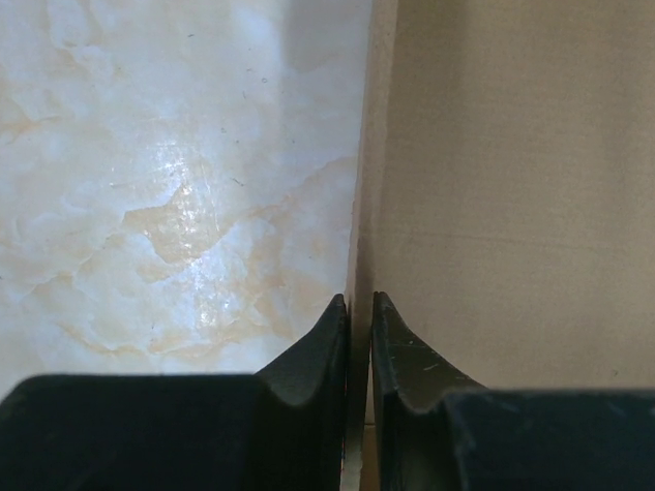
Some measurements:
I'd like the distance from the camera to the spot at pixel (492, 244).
16.7 cm
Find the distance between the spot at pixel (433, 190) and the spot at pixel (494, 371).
8.1 cm
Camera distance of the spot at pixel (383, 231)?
16.9 cm
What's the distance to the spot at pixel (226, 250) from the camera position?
18.0 cm
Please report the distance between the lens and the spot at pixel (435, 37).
15.0 cm
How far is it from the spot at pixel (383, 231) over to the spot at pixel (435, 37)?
7.0 cm
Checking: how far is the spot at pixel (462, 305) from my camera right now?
17.5 cm
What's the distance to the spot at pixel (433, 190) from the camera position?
16.4 cm
